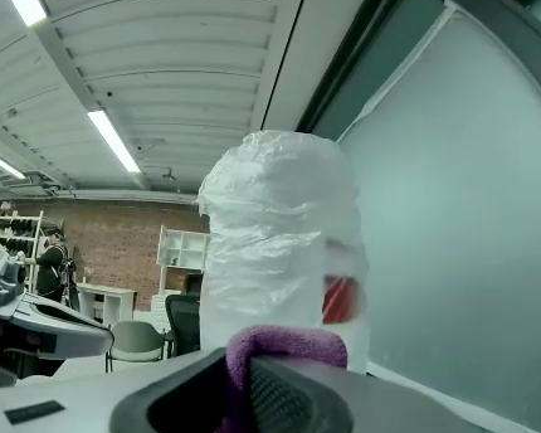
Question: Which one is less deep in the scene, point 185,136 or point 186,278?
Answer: point 186,278

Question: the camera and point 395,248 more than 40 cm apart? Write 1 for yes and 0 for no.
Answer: 1

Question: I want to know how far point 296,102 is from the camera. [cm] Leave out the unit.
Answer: 160

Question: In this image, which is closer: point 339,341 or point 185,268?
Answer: point 339,341

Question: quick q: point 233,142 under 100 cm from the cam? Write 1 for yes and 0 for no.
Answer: 0

